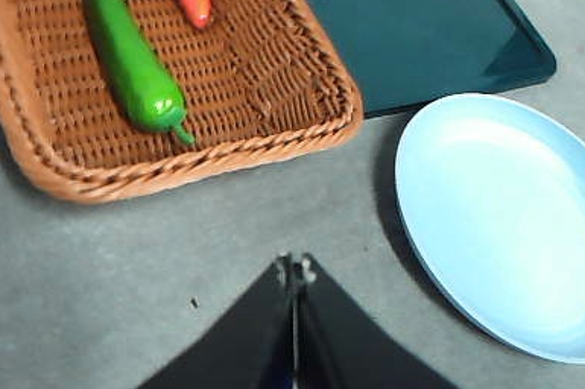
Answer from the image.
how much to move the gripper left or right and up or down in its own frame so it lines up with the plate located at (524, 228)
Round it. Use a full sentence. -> The gripper should go 6 inches to the right and 6 inches down.
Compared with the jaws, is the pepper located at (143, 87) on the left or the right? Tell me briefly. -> Left, I think.
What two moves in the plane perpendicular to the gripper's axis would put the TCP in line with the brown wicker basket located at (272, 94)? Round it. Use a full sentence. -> It's 1 inch to the left and 2 inches down in the gripper's frame.
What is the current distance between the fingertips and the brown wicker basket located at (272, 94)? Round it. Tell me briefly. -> The gap is 12 inches.
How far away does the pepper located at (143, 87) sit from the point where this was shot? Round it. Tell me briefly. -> Maybe 15 inches.
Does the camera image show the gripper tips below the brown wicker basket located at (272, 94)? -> Yes.
